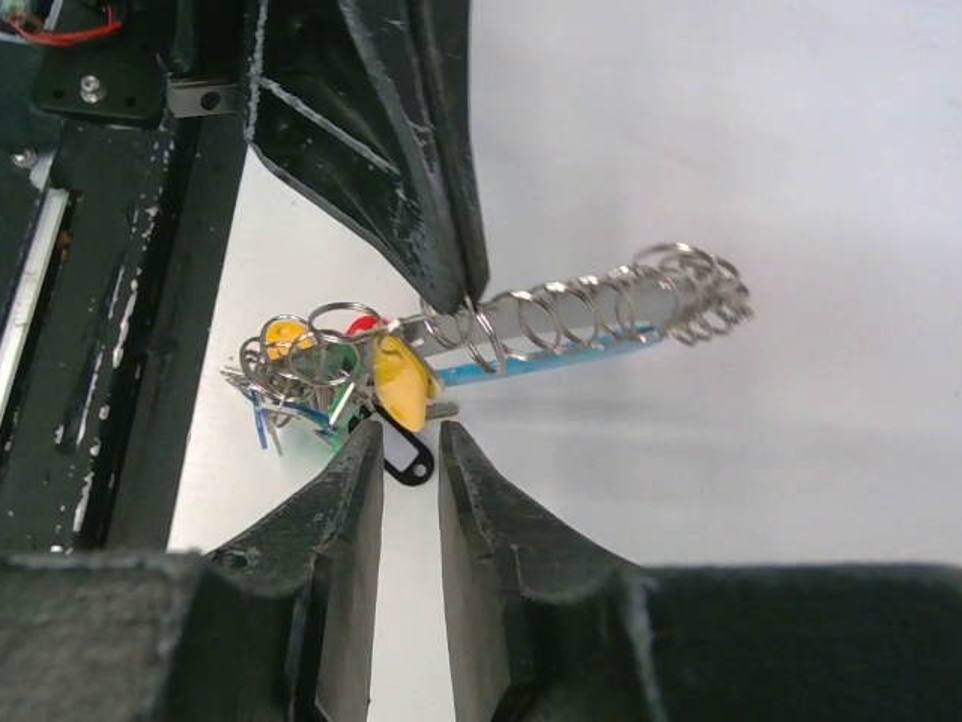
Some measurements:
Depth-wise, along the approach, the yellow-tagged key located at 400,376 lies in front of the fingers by 1 inch.
